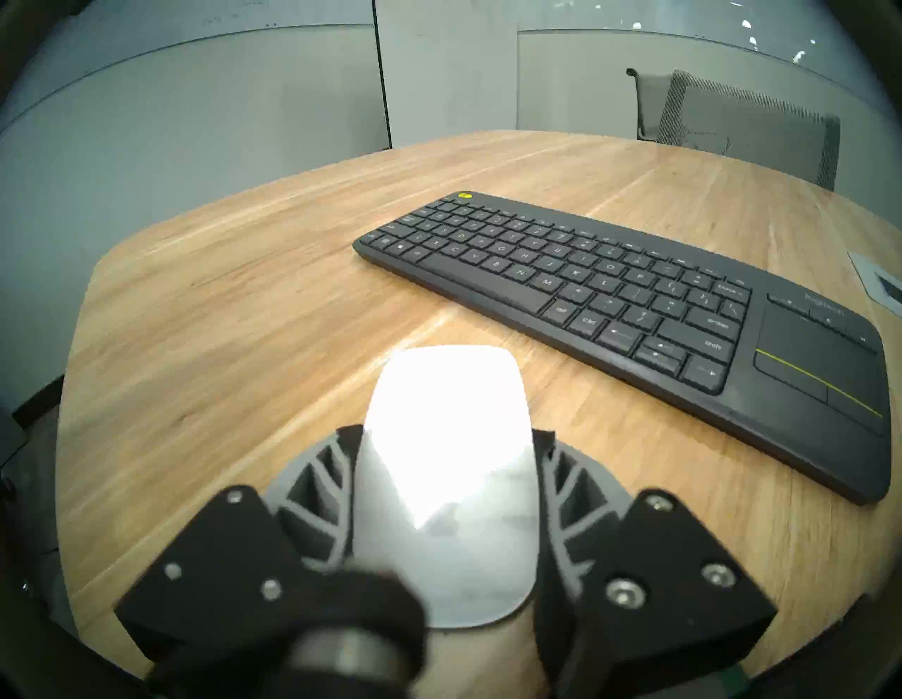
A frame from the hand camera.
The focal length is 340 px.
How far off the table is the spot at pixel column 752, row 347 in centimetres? 1.6 centimeters
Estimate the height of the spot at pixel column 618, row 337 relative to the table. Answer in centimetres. 1.6 centimeters
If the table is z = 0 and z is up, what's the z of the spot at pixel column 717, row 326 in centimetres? 1.8 centimeters
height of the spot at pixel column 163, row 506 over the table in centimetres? 0.0 centimeters
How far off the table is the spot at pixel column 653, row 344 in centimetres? 1.6 centimeters
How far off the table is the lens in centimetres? 11.5 centimeters
